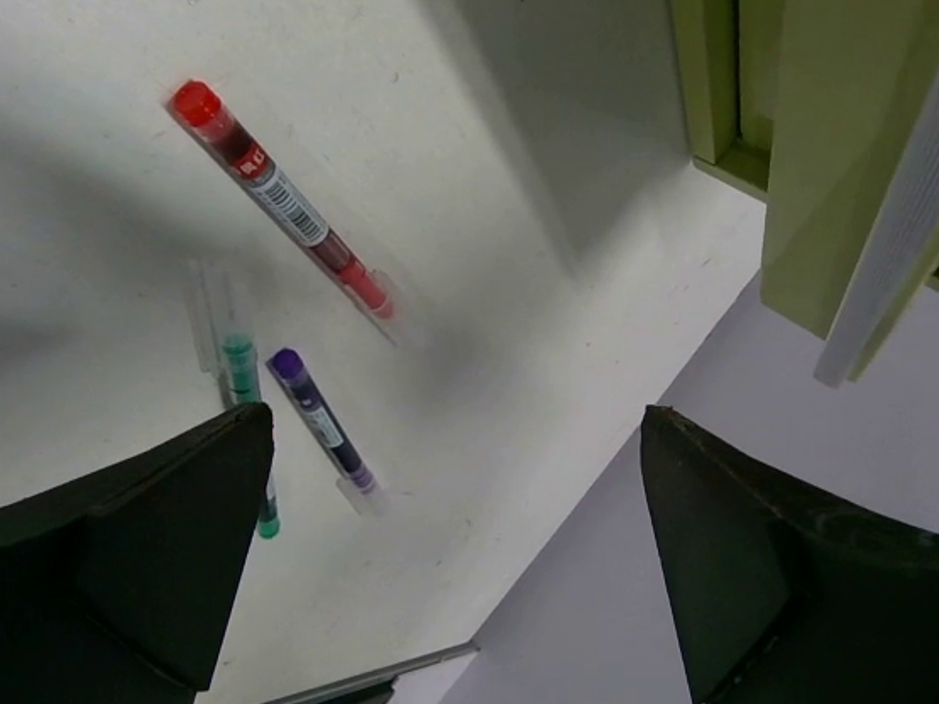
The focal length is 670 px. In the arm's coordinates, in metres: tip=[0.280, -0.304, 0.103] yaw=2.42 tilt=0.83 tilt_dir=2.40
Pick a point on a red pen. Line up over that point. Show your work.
Red pen: pixel (197, 104)
Going straight down, the gripper lands at: (234, 242)
Gap right in the picture ≈ 0.001 m
Gap up in the picture ≈ 0.045 m
Picture right, in the arm's axes = (cos(yaw), sin(yaw)) = (cos(2.42), sin(2.42)) = (-0.751, 0.661)
Picture up, in the arm's axes = (-sin(yaw), cos(yaw)) = (-0.661, -0.751)
Move = gap right × picture right + gap up × picture up = 0.001 × (-0.751, 0.661) + 0.045 × (-0.661, -0.751) = (-0.030, -0.033) m
New position = tip + move = (0.280, -0.304) + (-0.030, -0.033) = (0.250, -0.337) m
Distance to move = √((-0.030)² + (-0.033)²) = 0.045 m
Already lined up (within 0.02 m)? 0.045 ≥ 0.02, so no
